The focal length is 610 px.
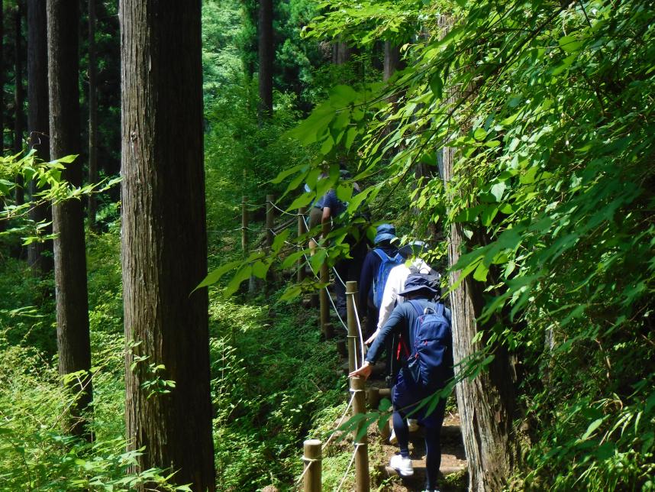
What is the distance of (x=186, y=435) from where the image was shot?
369cm

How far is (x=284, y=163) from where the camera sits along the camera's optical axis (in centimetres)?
1302

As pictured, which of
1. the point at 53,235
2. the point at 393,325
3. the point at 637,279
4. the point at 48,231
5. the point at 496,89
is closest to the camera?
the point at 637,279

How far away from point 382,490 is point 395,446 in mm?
754

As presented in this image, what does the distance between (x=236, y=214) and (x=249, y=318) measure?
4.63 m

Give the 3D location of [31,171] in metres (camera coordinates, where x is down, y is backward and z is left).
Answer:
(-0.45, -3.65, 1.78)

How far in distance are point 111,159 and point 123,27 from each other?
2142cm

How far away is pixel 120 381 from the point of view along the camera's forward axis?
7418 mm

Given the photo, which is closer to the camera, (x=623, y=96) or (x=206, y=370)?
(x=623, y=96)

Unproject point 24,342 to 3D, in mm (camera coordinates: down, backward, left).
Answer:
(1532, -9633, 4813)

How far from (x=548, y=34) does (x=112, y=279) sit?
35.4ft

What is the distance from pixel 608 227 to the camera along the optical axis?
1777 mm

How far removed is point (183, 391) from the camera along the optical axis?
12.2 feet

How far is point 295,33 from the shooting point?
24.0 meters

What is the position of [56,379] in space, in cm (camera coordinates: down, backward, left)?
(139, -633, 282)

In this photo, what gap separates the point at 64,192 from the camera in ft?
14.3

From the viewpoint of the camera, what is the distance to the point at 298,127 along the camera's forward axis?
4.92 feet

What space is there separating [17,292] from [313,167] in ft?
38.2

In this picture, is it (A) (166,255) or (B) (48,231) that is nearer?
(A) (166,255)

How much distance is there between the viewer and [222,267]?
1.58 metres

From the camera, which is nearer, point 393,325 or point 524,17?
point 524,17

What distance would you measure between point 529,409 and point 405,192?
17.4 ft

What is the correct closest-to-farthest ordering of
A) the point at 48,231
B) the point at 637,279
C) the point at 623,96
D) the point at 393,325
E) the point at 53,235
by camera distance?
the point at 637,279 → the point at 623,96 → the point at 53,235 → the point at 393,325 → the point at 48,231
